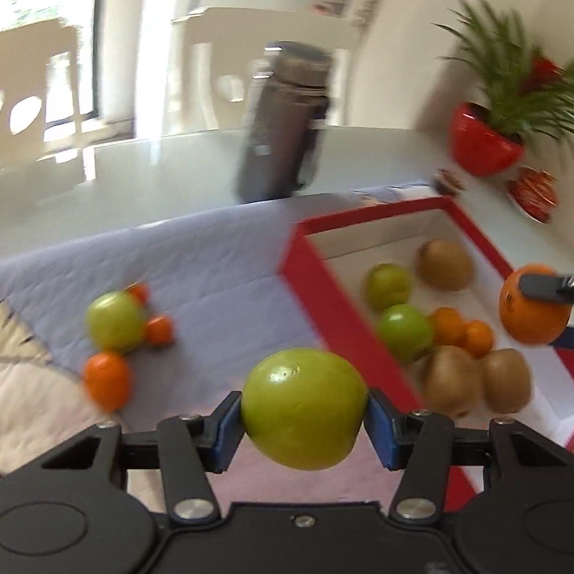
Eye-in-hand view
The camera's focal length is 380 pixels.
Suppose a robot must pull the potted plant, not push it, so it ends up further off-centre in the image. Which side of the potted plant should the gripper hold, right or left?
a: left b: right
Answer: b
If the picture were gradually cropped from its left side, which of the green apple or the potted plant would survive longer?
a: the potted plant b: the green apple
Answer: a
